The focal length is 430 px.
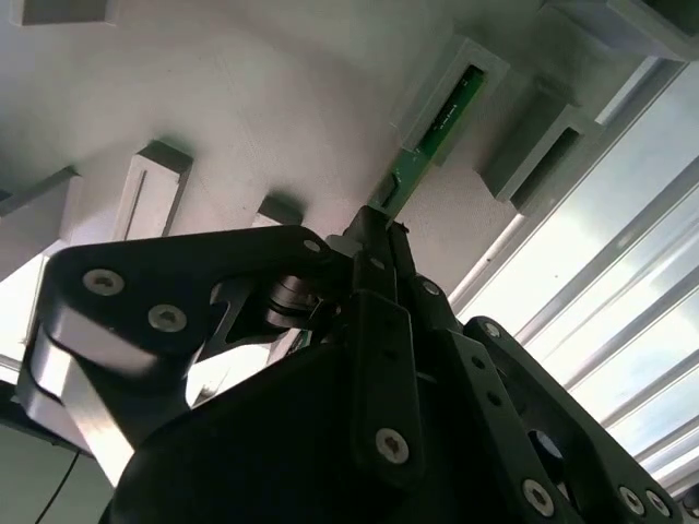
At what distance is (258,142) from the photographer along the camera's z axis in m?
0.16

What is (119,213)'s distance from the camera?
0.539ft

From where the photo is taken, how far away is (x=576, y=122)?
128mm

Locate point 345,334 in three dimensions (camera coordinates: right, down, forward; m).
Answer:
(0.000, 0.016, 0.092)

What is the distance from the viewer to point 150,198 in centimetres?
16.1

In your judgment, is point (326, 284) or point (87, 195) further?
point (87, 195)

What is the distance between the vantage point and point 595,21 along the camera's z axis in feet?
0.39

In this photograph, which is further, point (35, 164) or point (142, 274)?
point (35, 164)

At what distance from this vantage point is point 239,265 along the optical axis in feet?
0.32

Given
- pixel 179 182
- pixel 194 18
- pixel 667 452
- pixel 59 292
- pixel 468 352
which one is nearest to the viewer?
pixel 59 292

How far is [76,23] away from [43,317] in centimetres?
10.1

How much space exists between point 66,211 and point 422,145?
0.472 ft

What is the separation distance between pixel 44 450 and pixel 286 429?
186.1 centimetres

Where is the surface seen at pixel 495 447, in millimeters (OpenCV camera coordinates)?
(25, 32, 72)

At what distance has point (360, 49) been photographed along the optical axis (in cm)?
14.0

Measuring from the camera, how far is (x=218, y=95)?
14.9 centimetres

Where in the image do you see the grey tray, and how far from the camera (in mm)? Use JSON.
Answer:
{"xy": [274, 98], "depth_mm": 149}

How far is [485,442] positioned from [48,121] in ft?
0.58

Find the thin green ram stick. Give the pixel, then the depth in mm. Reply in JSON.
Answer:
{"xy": [428, 135], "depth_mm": 136}
